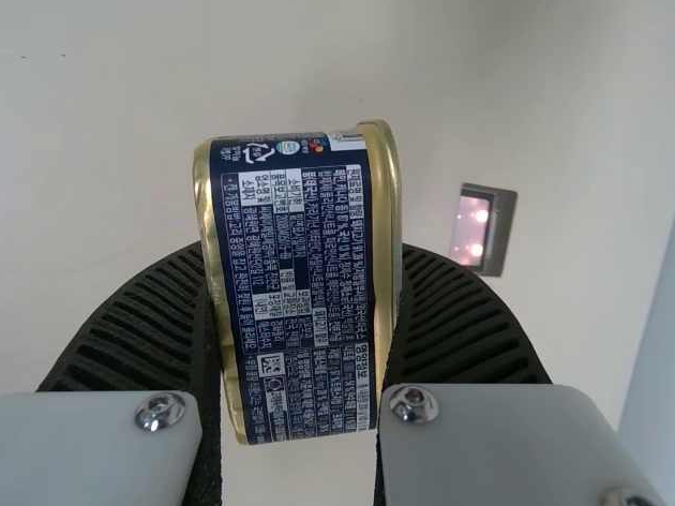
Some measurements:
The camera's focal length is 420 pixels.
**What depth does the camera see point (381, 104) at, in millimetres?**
Roughly 241 millimetres.

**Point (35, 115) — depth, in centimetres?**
Roughly 17.9 centimetres.

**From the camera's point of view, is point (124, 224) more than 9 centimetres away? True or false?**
True.

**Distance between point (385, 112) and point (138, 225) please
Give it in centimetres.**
Roughly 14.7 centimetres.

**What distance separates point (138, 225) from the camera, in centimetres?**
Roughly 20.4 centimetres.

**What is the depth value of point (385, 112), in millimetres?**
Roughly 243 millimetres.

